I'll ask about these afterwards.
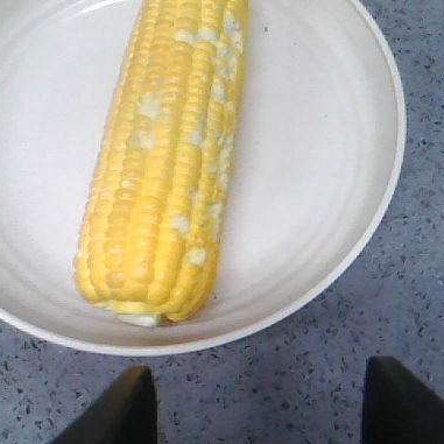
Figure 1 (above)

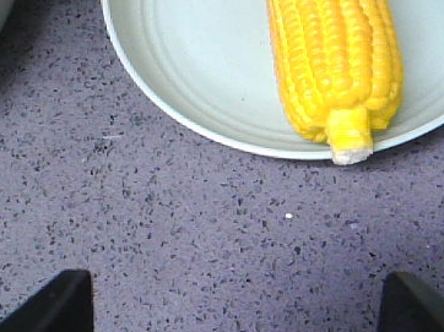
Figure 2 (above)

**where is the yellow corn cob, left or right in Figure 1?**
Left

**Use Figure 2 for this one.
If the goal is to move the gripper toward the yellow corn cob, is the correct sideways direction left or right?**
Right

